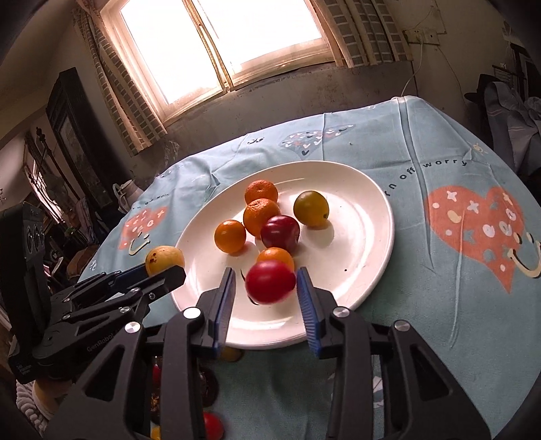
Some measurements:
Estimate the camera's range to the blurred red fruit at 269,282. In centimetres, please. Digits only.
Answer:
11.2
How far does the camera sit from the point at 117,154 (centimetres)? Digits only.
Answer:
128.6
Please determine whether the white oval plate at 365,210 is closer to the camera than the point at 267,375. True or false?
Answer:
false
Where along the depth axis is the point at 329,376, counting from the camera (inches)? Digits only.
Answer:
4.6
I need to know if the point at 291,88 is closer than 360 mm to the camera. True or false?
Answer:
false
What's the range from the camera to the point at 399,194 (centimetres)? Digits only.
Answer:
20.4
